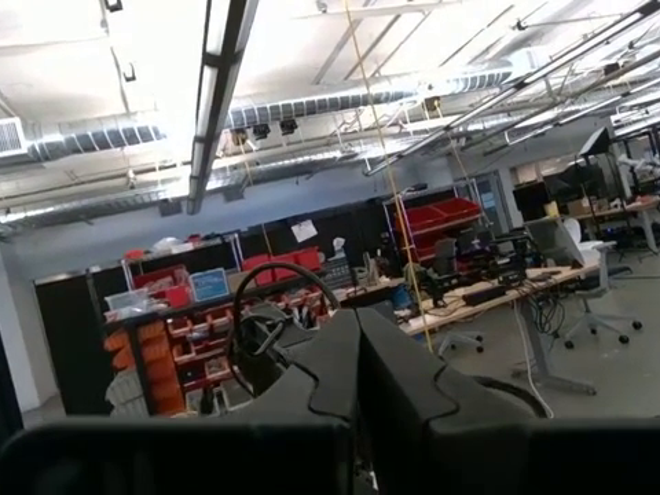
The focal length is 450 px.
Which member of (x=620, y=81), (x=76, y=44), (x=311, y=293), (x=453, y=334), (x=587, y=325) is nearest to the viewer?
(x=311, y=293)

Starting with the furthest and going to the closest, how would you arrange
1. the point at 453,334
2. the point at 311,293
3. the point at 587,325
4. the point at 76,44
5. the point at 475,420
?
1. the point at 453,334
2. the point at 587,325
3. the point at 76,44
4. the point at 311,293
5. the point at 475,420

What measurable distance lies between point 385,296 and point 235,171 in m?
2.88

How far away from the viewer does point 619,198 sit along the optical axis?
464.5 cm

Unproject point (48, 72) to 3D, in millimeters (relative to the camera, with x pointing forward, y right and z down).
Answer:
(3031, -1991, -1241)

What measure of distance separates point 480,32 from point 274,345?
4470 millimetres

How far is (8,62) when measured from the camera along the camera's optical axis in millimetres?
2828

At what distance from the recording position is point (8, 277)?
4.42 meters

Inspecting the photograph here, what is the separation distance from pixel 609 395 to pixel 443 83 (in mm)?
3162

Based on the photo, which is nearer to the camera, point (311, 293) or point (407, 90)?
point (311, 293)

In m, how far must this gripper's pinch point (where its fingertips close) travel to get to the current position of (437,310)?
2.65

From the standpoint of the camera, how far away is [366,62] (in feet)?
13.57

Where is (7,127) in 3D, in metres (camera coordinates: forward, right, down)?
(3.290, -2.492, -0.930)

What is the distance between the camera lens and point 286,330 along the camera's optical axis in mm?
506

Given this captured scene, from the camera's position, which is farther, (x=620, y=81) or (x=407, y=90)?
(x=620, y=81)

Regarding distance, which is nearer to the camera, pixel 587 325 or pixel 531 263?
pixel 531 263

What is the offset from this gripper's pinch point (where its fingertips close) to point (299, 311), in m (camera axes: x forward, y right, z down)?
(2.189, -0.169, 0.312)

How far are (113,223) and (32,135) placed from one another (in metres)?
1.47

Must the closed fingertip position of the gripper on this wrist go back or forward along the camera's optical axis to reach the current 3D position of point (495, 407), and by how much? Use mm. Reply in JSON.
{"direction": "back", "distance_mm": 49}

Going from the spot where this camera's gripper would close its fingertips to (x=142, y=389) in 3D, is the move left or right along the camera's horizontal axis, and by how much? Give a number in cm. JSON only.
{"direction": "left", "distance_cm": 109.1}

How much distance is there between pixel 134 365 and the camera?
2.51 metres

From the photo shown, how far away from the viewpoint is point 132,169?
4358 mm

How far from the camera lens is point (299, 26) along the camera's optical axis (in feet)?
10.99

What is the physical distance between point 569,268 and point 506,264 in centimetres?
37.5

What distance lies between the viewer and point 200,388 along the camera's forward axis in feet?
7.43

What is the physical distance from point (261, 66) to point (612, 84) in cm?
393.2

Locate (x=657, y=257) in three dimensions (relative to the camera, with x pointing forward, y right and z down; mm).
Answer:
(5323, 3823, 121)
